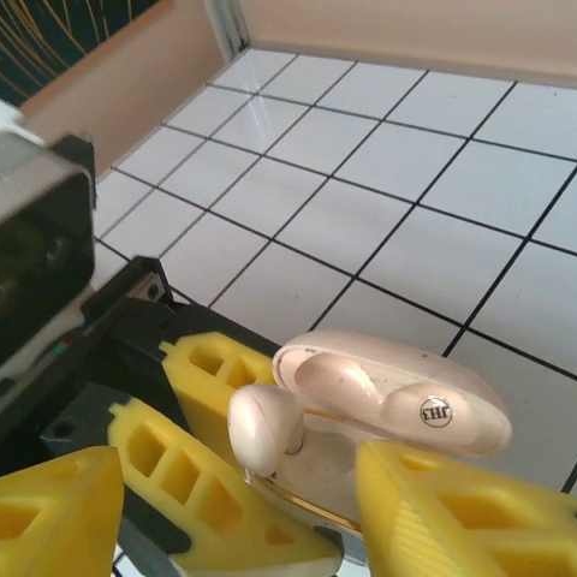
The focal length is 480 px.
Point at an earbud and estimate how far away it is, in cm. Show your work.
Location: (265, 411)
Edge pixels: (266, 385), (266, 476)
Apparent size = 476 - 385 = 91 px
Physical size ≈ 1.9 cm
Distance = focal length × physical size / apparent size = 480 × 1.9 / 91 = 10.0 cm
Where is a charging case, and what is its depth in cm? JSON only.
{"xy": [363, 387], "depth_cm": 10.8}
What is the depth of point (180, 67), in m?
0.76
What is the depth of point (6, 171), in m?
0.10
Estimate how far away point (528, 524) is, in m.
0.06
